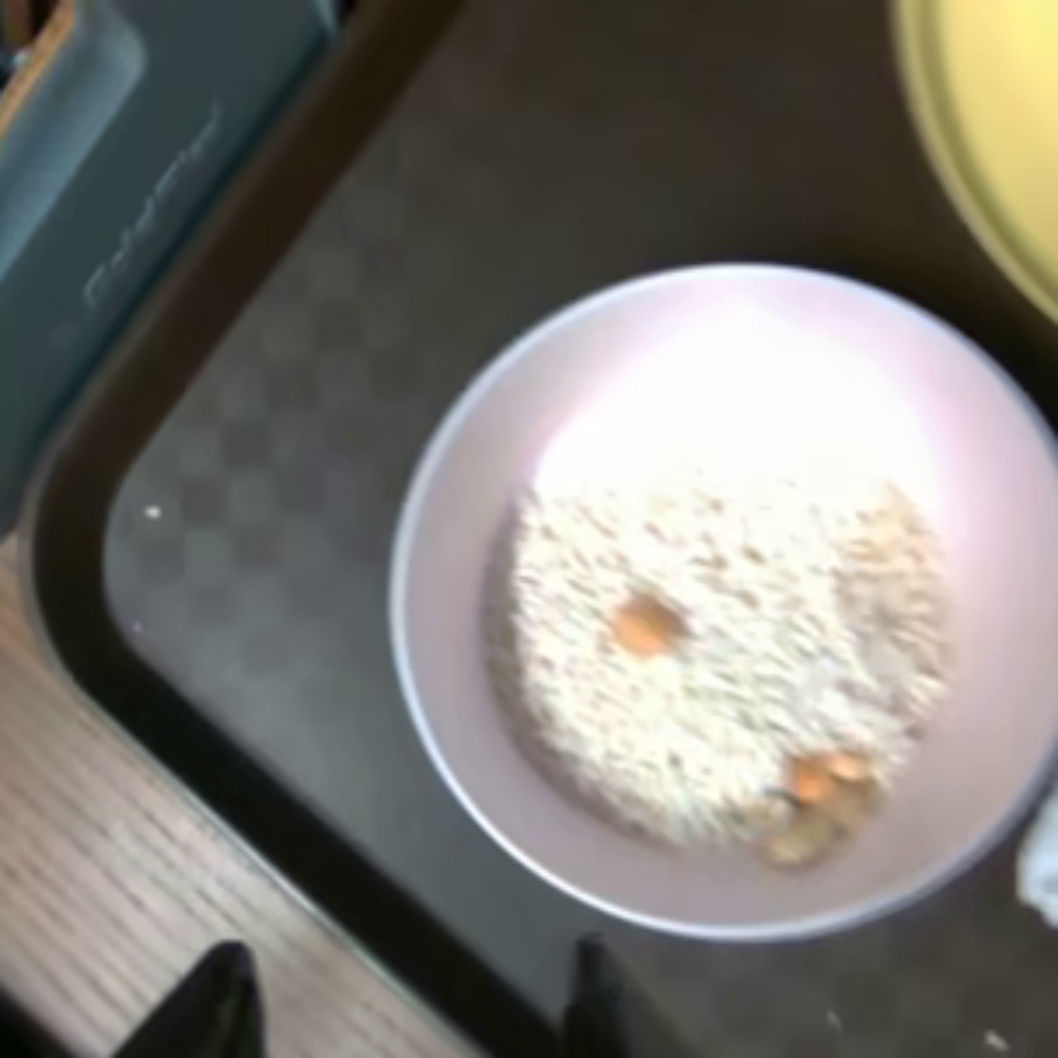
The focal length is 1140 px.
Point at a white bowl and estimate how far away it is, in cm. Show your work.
Location: (776, 343)
Endpoints: (743, 267), (743, 937)
Size in the image = 937 - 267 = 670 px
Physical size ≈ 12.8 cm
Depth = focal length · physical size / size in the image = 1140 · 12.8 / 670 = 21.8 cm
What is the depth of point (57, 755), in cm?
28.4
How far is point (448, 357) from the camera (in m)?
0.25
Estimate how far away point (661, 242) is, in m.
0.24
